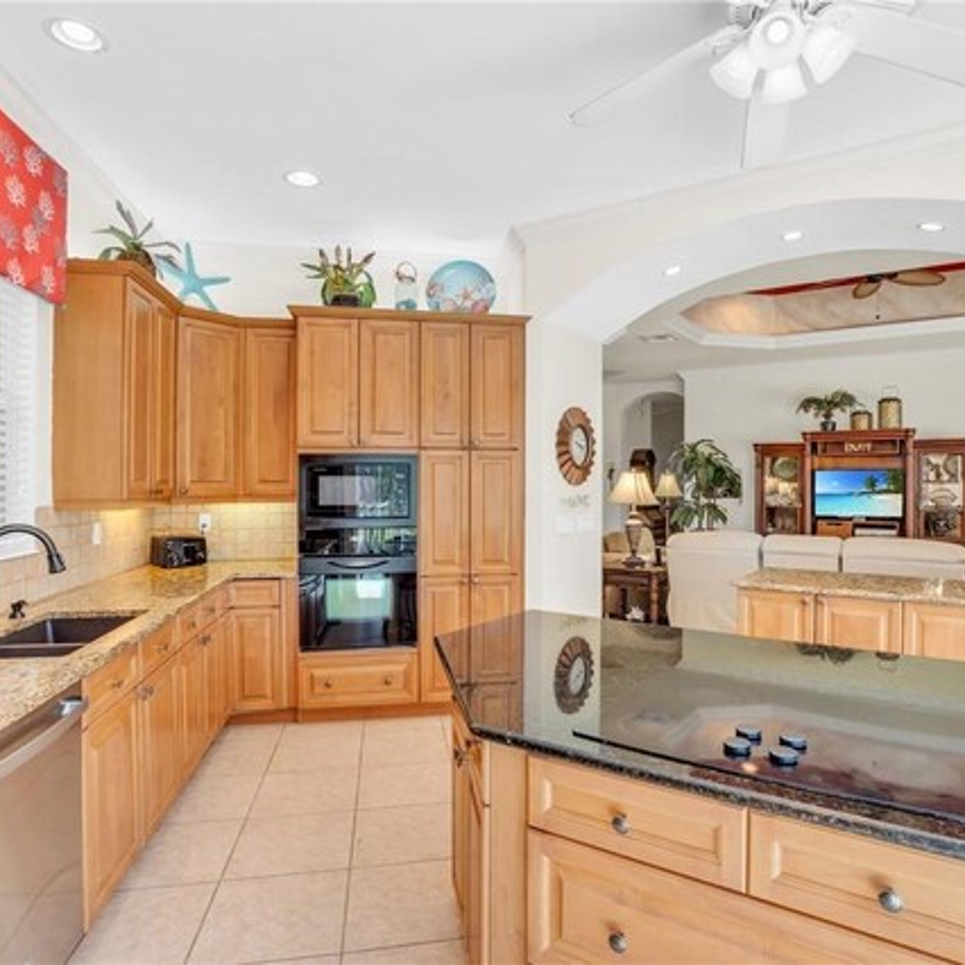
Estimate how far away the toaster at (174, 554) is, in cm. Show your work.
Opposite edges: (149, 551), (207, 551)
Real size ≈ 34.4 cm
Apparent size = 207 − 149 = 58 px
Focal length ≈ 670 px
Distance = focal length × real size / apparent size = 670 × 34.4 / 58 = 397.4 cm
